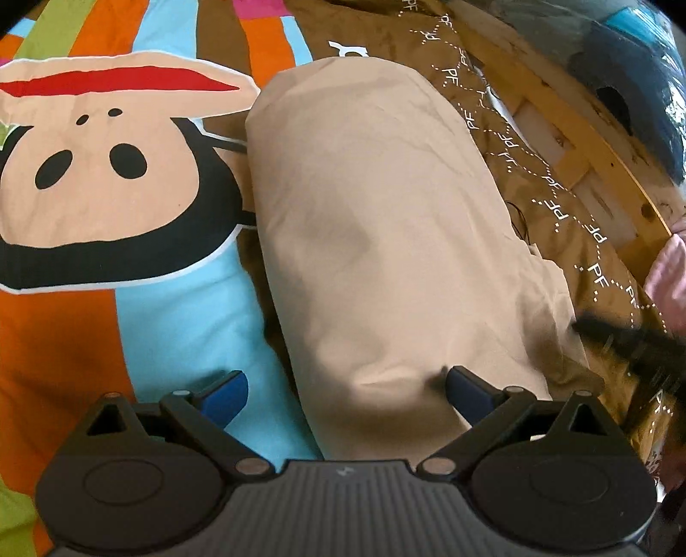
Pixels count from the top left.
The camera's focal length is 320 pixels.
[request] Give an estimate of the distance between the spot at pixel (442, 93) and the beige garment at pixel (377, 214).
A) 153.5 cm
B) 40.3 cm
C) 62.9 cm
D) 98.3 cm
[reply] B
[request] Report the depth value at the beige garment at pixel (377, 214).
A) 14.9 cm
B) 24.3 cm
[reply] A
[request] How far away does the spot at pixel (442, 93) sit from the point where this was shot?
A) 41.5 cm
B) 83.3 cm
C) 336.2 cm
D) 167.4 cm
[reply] A
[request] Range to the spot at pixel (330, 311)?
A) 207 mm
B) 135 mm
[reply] B
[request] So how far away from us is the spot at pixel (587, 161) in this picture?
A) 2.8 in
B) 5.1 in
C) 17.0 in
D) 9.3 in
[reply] C
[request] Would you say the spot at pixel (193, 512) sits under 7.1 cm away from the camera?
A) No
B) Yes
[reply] B
